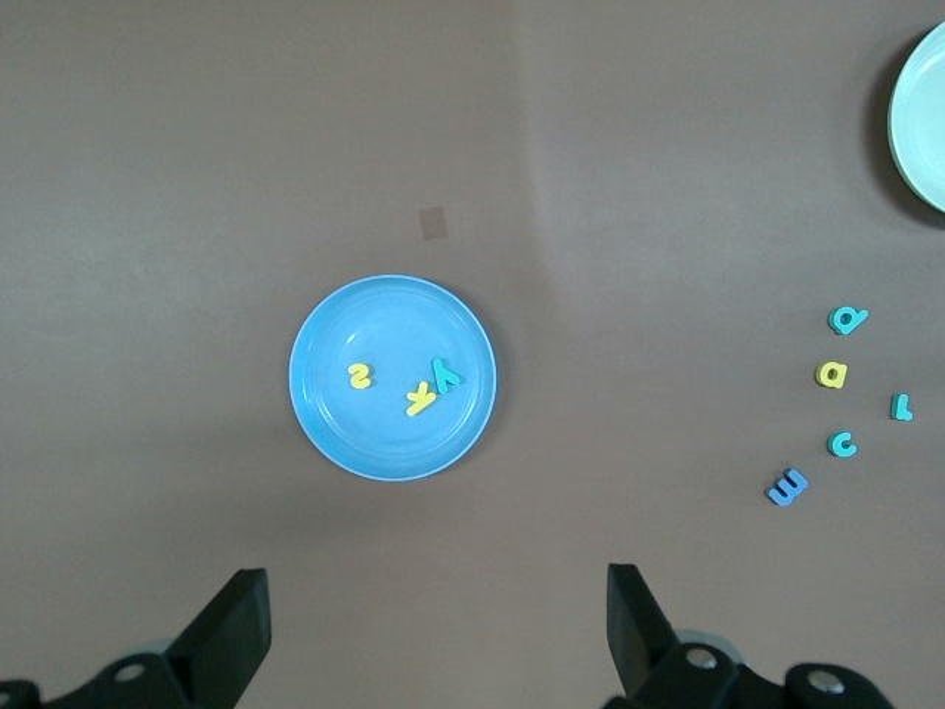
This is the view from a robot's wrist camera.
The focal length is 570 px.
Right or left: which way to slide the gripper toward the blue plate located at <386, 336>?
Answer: left
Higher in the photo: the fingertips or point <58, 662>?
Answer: the fingertips
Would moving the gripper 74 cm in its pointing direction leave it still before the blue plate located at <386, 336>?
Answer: no
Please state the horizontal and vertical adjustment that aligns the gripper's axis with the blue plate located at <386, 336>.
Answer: 7.9 cm to the left / 5.2 cm up
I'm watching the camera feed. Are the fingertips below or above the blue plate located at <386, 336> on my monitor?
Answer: below
